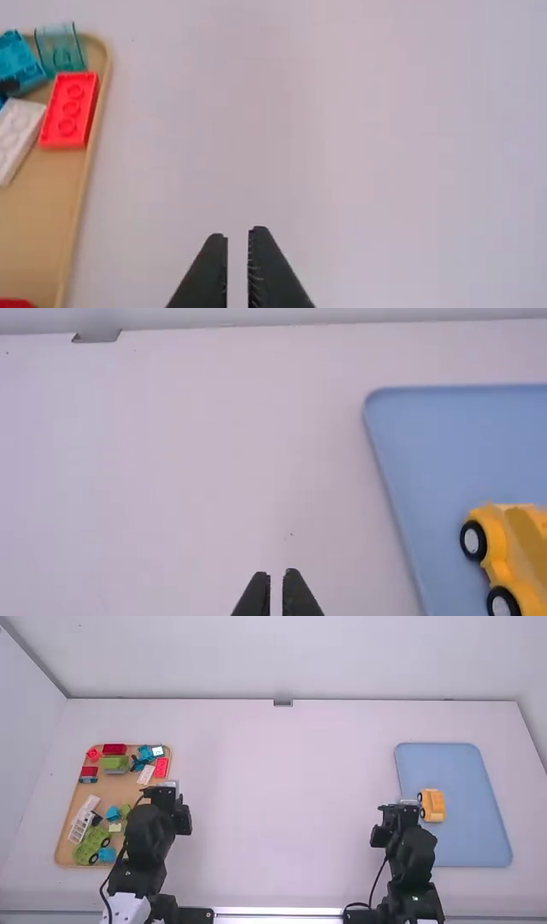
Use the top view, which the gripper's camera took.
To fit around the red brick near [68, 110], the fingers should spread 36 mm.
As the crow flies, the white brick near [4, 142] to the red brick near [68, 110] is 48 mm.
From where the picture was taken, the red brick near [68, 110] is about 293 mm away.
